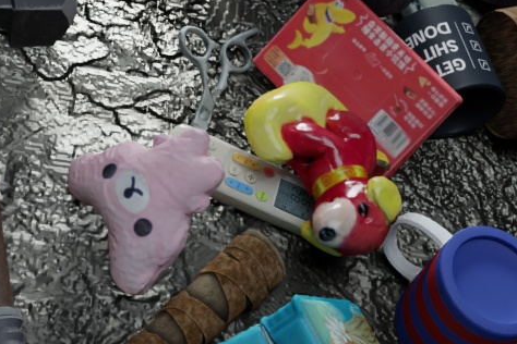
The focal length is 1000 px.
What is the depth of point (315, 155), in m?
0.64
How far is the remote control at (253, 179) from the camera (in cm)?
67.0
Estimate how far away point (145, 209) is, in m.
0.59
